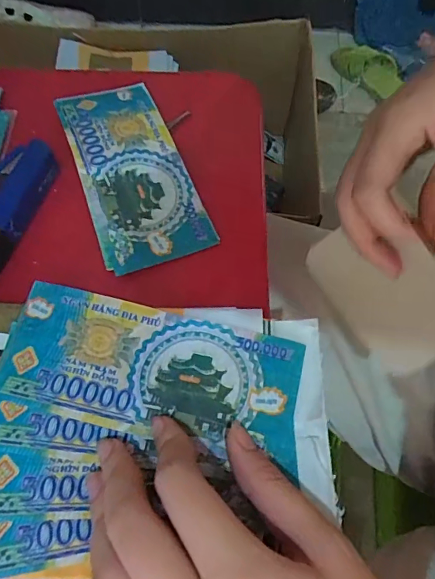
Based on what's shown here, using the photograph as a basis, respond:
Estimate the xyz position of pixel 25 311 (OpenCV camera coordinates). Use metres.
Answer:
(-0.098, 0.012, 0.230)

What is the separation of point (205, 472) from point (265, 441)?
3.0 cm

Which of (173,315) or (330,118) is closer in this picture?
(173,315)

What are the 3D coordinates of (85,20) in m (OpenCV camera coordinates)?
(-0.310, -0.634, 1.054)

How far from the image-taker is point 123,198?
0.892ft

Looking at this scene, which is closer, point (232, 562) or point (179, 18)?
point (232, 562)

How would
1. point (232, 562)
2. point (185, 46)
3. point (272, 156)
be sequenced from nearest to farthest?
point (232, 562)
point (185, 46)
point (272, 156)

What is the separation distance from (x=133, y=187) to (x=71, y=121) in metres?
0.065

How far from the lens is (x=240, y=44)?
75.6cm

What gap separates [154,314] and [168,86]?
185 millimetres

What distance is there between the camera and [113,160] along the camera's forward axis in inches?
10.97

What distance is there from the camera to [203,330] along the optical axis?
22.8 centimetres

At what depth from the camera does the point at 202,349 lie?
225 mm

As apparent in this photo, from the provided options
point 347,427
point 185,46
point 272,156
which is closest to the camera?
point 347,427

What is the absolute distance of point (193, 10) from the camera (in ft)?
3.710

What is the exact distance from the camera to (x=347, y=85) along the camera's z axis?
1.017m

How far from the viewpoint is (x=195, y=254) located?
0.257m

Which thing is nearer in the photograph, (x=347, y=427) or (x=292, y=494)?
(x=292, y=494)

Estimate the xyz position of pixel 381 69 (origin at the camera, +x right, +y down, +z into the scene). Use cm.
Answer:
(36.9, -49.5, 100.8)

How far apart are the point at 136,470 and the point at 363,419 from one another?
0.776 feet

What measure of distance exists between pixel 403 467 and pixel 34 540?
0.969 feet

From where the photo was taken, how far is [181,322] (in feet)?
0.756

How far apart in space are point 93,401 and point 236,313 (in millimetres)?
83
